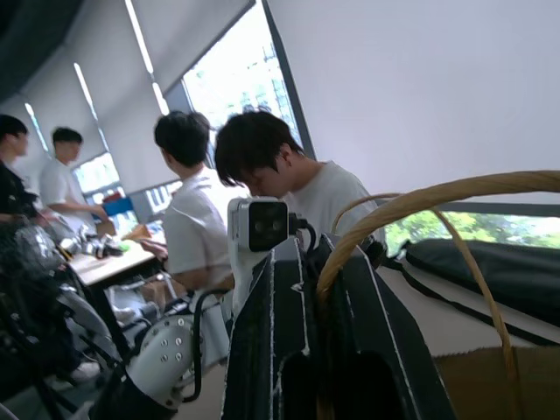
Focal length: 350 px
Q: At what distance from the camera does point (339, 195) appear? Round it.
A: 33 in
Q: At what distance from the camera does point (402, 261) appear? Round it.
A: 31 in
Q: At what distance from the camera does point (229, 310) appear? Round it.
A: 12 in
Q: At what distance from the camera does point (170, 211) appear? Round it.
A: 41 in
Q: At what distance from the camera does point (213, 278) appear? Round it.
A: 40 in
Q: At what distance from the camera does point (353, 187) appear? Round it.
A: 33 in
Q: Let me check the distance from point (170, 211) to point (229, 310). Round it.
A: 31 in
